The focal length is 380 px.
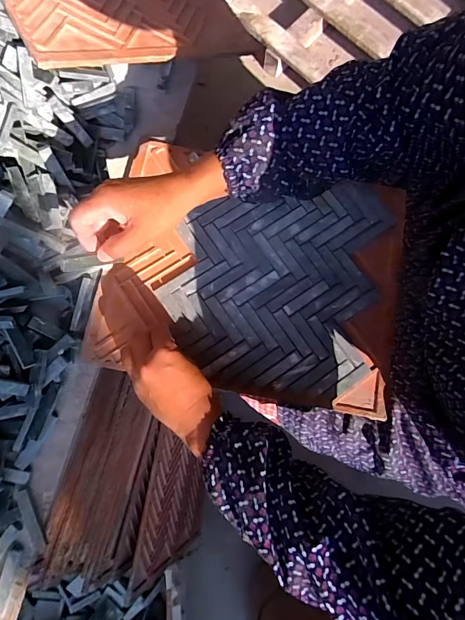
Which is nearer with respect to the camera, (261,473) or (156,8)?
(261,473)

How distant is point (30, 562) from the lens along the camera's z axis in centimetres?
38.8

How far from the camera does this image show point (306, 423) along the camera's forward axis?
1.514 ft

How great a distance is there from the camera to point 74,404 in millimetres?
428

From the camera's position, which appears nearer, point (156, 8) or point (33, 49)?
point (33, 49)

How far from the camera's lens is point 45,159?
41.5 cm

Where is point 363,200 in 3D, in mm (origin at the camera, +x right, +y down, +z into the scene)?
(166, -139, 477)

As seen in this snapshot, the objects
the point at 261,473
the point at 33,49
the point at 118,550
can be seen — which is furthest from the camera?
the point at 118,550

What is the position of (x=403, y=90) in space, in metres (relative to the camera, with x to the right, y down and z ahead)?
(0.141, -0.181, 0.311)

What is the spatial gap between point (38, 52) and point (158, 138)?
153mm

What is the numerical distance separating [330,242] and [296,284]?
70 millimetres

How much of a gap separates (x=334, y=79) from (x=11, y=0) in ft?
1.115

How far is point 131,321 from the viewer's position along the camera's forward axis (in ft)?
1.454

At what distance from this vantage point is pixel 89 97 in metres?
0.478

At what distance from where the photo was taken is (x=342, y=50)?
3.348ft

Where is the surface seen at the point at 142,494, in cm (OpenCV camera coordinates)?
(-13.8, 28.2, 57.8)

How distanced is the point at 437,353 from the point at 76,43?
0.473 metres

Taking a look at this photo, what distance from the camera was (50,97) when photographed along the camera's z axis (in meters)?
0.422

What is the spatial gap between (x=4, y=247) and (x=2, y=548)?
0.306 m

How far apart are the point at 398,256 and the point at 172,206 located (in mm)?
297

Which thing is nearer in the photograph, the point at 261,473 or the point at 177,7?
the point at 261,473

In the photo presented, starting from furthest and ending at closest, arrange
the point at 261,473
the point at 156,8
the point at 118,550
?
the point at 118,550 > the point at 156,8 > the point at 261,473

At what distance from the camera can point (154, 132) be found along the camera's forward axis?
1.604 ft
